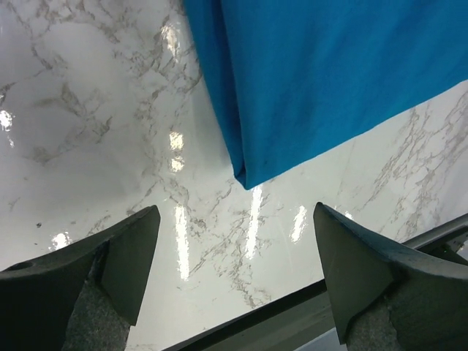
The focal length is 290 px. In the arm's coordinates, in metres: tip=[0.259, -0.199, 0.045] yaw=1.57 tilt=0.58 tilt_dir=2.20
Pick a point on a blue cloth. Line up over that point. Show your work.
Blue cloth: at (304, 74)
Where the gripper would land: (207, 178)
Offset right in the picture ≈ 0.059 m
Offset up in the picture ≈ 0.057 m
Picture right, in the arm's axes = (cos(yaw), sin(yaw)) = (cos(1.57), sin(1.57)) = (0.001, 1.000)
Picture up, in the arm's axes = (-sin(yaw), cos(yaw)) = (-1.000, 0.001)
Move = offset right * picture right + offset up * picture up = 0.059 * (0.001, 1.000) + 0.057 * (-1.000, 0.001) = (-0.057, 0.059) m
New position = tip + move = (0.259, -0.199) + (-0.057, 0.059) = (0.202, -0.140) m
Distance to move = sqrt((-0.057)^2 + 0.059^2) = 0.082 m
Lined up already (within 0.02 m)? 0.082 >= 0.02, so no
